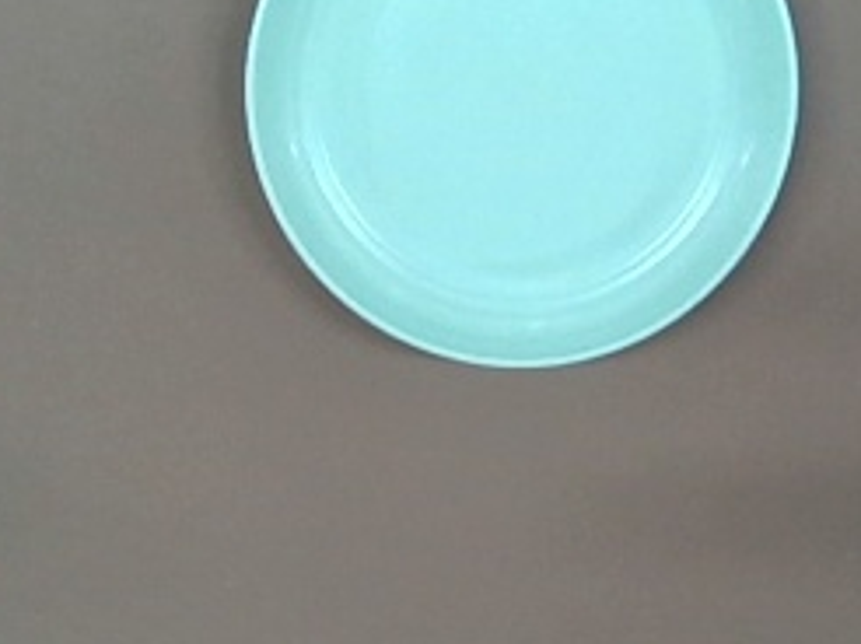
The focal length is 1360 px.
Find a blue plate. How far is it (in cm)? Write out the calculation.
Location: (523, 57)
Endpoints: (250, 87), (796, 87)
Size in the image = 796 - 250 = 546 px
Actual size ~ 19.7 cm
Depth = focal length * actual size / size in the image = 1360 * 19.7 / 546 = 49.1 cm
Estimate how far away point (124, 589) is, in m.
0.57
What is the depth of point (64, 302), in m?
0.53
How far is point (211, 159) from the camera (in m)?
0.52
